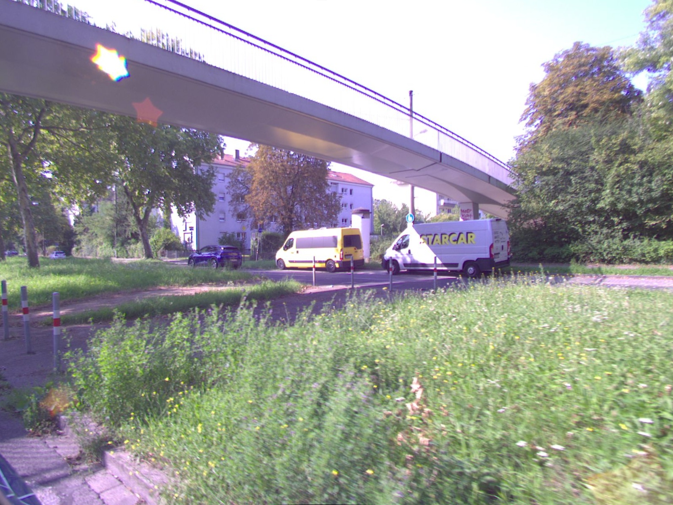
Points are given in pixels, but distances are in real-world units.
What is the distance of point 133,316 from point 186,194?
35.6 meters

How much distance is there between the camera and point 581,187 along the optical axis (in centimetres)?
2199

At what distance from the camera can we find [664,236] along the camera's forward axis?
22.5m

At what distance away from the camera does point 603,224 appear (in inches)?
855

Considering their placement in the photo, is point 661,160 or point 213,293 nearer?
point 213,293

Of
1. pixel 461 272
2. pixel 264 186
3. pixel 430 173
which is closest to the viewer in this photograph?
pixel 461 272

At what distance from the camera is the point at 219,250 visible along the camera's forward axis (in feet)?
195

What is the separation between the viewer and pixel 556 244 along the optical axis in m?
24.0

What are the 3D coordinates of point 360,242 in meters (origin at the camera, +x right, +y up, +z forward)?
(1.34, 0.55, 24.32)

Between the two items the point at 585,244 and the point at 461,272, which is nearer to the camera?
the point at 461,272

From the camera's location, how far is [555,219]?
23.2 m

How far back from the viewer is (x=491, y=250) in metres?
17.6

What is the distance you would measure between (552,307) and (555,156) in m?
17.9

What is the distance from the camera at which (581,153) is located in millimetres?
22703

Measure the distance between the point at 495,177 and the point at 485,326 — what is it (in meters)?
22.2

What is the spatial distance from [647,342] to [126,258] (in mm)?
67133

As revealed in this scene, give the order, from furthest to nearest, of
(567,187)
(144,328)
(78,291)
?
(567,187), (78,291), (144,328)

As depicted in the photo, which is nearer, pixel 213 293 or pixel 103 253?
pixel 213 293

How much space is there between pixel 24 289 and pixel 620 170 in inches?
1003

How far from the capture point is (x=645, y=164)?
2220 cm

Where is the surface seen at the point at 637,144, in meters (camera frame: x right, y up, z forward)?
(14.81, 5.17, 21.10)

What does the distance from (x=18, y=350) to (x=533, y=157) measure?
23925mm

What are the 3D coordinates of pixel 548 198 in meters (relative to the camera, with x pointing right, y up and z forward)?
(11.64, 2.87, 23.49)
